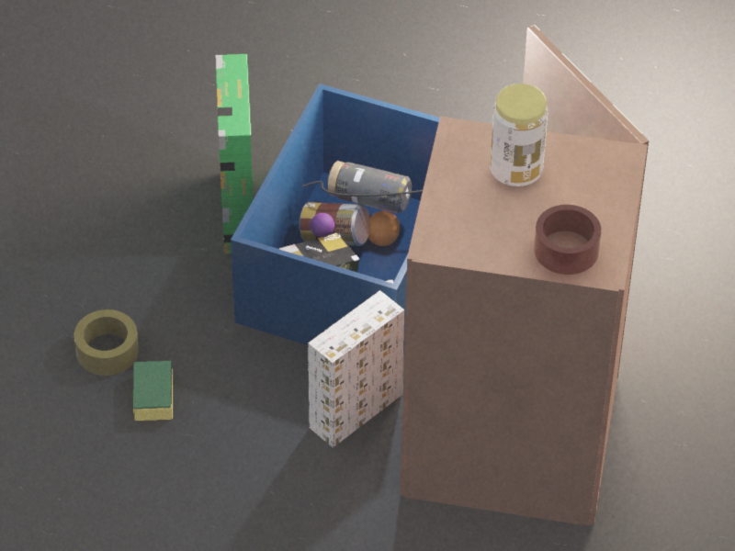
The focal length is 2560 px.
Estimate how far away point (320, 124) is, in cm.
461.3
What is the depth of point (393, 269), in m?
4.57
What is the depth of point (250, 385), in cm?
440.4
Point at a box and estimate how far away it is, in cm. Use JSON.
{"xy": [356, 368], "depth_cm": 421.5}
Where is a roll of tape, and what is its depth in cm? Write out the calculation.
Position in the image: (103, 327)
Edges: (106, 309), (106, 375)
Apparent span = 375 - 309 = 66 px
Physical span ≈ 11.8 cm
Distance = focal length × physical span / apparent span = 2560 × 11.8 / 66 = 457.7 cm
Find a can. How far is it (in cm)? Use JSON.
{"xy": [344, 219], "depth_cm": 451.8}
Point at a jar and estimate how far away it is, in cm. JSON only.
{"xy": [369, 184], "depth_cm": 450.6}
